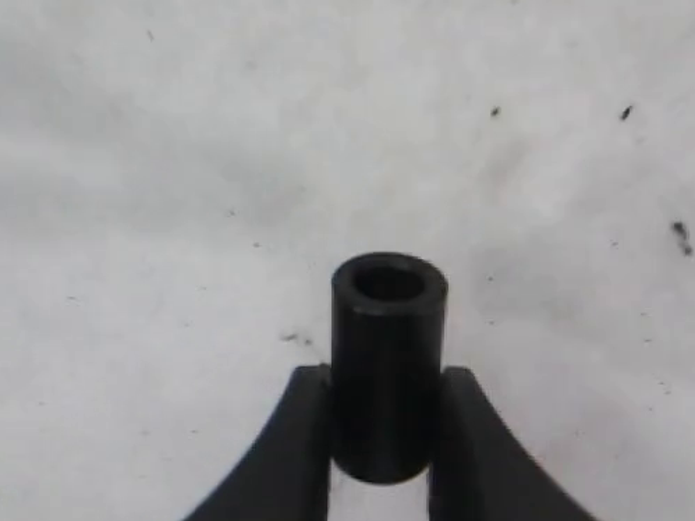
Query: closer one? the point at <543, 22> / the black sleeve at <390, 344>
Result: the black sleeve at <390, 344>
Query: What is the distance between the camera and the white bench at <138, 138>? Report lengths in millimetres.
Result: about 159mm
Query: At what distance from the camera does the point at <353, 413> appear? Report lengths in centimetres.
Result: about 11.1cm
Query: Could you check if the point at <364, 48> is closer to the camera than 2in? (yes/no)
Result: no
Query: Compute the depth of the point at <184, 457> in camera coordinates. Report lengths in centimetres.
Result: about 19.4cm
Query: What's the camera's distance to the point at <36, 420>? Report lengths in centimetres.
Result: about 20.1cm
